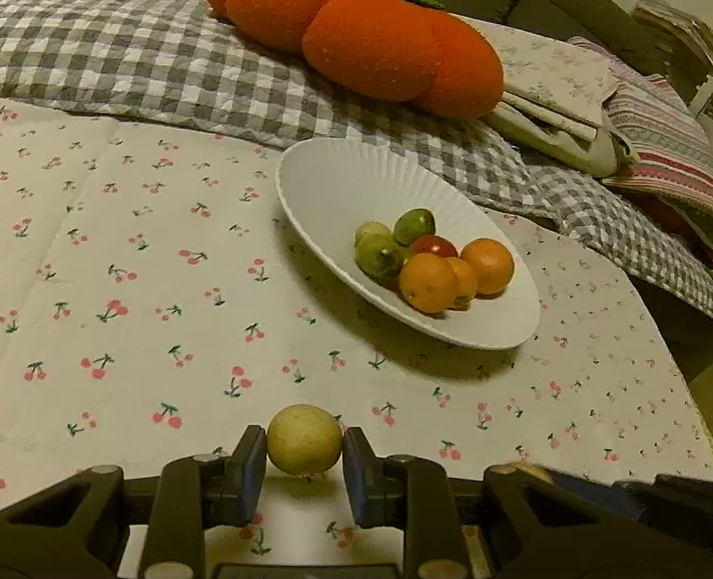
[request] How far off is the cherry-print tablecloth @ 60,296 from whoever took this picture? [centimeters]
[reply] From the viewpoint of this photo, the cherry-print tablecloth @ 60,296 is 20.8 centimetres away.
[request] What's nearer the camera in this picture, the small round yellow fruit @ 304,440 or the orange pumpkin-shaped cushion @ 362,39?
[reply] Of the small round yellow fruit @ 304,440 and the orange pumpkin-shaped cushion @ 362,39, the one in front from the camera's view is the small round yellow fruit.
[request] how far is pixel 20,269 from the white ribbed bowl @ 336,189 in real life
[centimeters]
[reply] The white ribbed bowl @ 336,189 and pixel 20,269 are 22.6 centimetres apart.
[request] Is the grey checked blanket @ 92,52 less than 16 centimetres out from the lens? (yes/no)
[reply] no
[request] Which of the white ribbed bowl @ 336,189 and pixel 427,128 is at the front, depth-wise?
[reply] Depth-wise, of the white ribbed bowl @ 336,189 and pixel 427,128, the nearer is the white ribbed bowl @ 336,189.
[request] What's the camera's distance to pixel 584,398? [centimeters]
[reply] Pixel 584,398 lies at roughly 33.2 centimetres from the camera.
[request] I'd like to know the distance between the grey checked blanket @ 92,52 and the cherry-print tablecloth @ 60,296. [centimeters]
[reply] The estimated distance from the cherry-print tablecloth @ 60,296 to the grey checked blanket @ 92,52 is 25.4 centimetres.
